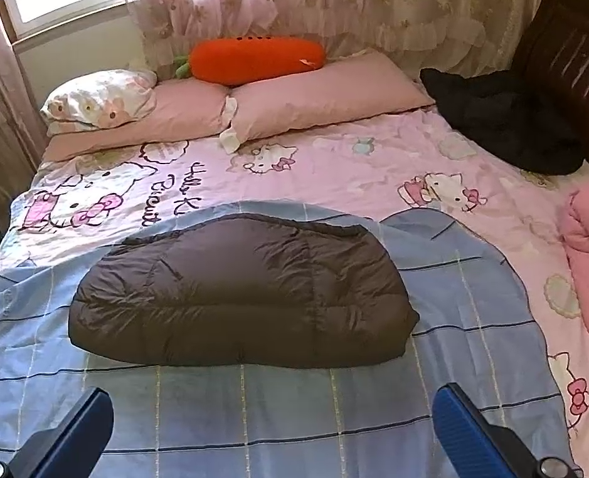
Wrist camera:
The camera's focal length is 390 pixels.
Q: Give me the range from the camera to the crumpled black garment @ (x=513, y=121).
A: 991mm
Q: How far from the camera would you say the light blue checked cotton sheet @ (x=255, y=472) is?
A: 516mm
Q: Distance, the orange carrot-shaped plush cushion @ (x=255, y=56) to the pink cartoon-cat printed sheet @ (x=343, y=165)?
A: 573mm
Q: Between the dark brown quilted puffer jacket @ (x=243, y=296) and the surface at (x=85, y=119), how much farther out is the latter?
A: 509mm
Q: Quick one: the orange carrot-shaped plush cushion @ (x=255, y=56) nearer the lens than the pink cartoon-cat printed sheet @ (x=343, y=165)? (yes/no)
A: no
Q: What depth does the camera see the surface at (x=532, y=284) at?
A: 716mm
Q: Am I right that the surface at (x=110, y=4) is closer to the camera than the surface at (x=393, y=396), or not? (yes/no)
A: no
